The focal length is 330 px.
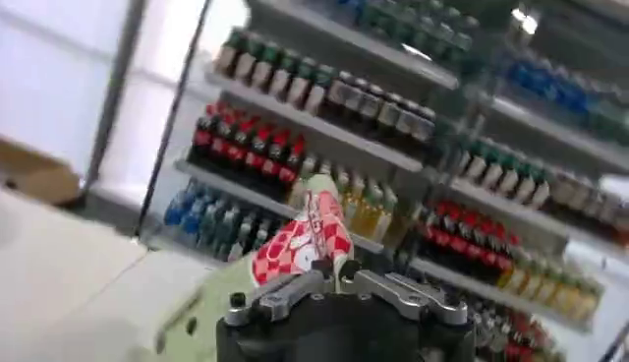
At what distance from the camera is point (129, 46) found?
1.776 metres

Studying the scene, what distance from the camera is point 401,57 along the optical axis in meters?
1.201

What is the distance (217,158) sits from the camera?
1269 millimetres

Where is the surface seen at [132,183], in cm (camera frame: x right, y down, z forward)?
(-109.8, 0.8, 196.1)

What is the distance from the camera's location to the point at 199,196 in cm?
139.7

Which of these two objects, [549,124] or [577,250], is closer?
[549,124]

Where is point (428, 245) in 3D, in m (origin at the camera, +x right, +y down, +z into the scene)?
(0.478, 0.262, 1.340)

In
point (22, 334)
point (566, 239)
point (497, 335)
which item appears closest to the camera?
point (22, 334)

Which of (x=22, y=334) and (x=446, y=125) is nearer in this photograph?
(x=22, y=334)

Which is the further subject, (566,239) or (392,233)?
(566,239)

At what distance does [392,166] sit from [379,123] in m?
0.315

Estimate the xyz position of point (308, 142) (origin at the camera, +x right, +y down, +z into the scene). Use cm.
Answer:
(-2.1, -18.5, 150.9)

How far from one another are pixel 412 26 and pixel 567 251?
1471mm

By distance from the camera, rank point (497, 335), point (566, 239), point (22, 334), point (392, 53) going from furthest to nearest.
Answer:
point (566, 239) → point (497, 335) → point (392, 53) → point (22, 334)

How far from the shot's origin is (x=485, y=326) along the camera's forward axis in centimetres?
138.0

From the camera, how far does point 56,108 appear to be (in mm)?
1839

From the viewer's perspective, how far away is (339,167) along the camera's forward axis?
1.397 metres

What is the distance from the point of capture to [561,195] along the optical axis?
51.38 inches

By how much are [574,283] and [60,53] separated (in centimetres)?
277.4

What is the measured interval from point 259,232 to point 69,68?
149.4 cm

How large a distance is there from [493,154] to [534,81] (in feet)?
1.043

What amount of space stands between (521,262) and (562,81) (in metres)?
0.738

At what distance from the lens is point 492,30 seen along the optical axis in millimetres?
1161
